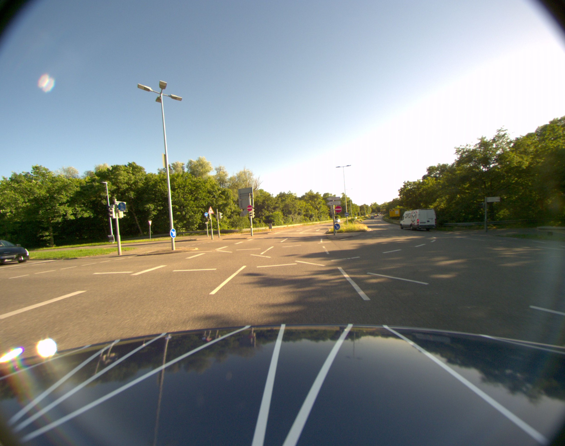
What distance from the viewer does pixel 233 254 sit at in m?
11.2

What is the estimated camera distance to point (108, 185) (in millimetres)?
28814

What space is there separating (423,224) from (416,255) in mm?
16370

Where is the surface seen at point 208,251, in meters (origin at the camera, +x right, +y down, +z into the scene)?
(-4.76, 1.67, 12.67)

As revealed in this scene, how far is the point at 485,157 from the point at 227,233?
3450 centimetres

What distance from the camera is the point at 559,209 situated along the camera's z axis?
2200cm

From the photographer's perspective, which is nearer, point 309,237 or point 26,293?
point 26,293

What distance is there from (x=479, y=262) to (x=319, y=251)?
639 cm

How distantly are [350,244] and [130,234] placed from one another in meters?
45.1

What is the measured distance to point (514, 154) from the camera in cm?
2146

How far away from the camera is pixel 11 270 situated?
993cm

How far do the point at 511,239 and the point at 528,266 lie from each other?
9.64m

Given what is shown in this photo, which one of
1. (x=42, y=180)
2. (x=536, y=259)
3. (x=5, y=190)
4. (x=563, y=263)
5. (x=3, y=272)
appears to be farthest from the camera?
(x=5, y=190)

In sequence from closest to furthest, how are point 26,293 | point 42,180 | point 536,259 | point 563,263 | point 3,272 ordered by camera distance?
point 26,293 < point 563,263 < point 536,259 < point 3,272 < point 42,180

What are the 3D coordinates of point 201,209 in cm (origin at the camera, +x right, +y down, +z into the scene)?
(-1476, -284, 3546)

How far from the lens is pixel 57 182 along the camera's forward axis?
1072 inches

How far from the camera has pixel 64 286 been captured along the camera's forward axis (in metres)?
6.12

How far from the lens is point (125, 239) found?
1311 inches

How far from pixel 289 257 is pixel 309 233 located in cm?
1514

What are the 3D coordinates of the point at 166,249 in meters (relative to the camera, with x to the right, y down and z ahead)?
(-8.68, 1.84, 14.74)

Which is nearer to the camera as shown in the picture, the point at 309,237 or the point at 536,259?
the point at 536,259

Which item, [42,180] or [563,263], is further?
[42,180]

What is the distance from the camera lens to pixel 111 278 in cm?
692
